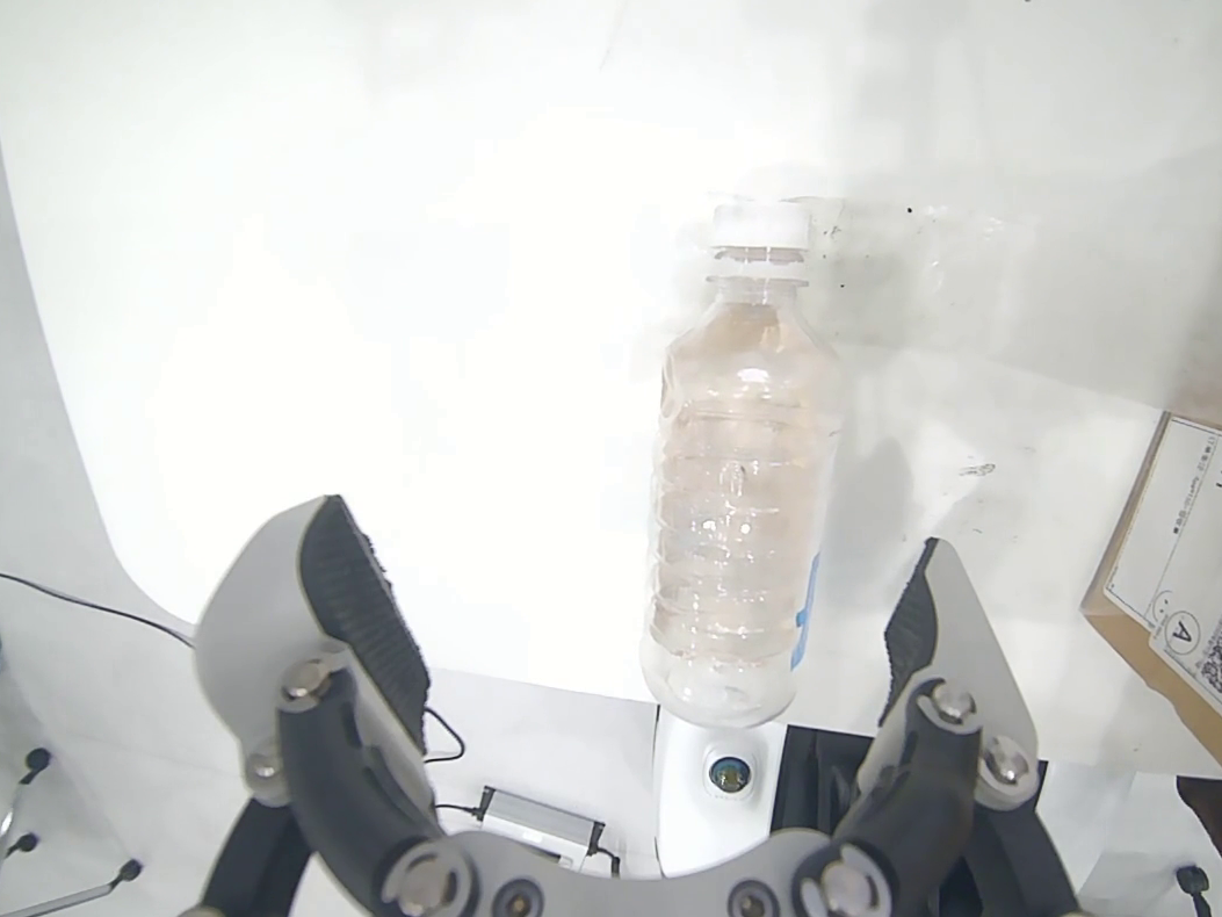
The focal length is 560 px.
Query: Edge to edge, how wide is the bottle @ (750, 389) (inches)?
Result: 2.3 inches.
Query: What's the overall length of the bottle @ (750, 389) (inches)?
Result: 6.9 inches.
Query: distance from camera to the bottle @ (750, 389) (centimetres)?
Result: 17.1 centimetres.
